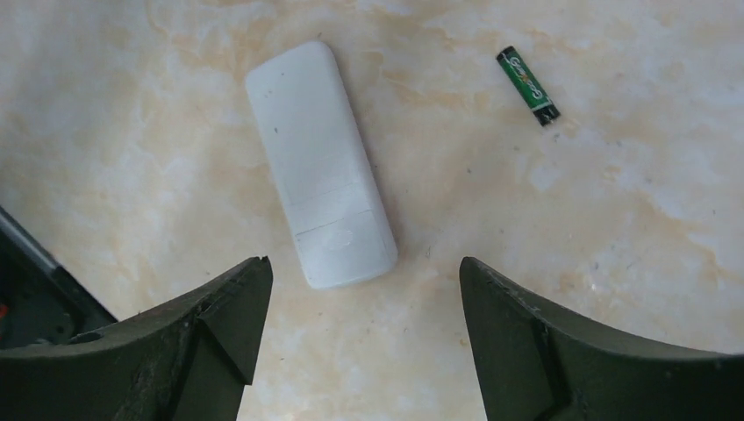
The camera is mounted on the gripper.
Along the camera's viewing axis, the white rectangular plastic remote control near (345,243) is 20.6 cm out.
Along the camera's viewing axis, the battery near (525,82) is 18.3 cm out.
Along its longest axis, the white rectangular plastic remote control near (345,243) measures 13.2 cm.
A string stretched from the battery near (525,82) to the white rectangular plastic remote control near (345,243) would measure 12.2 cm.
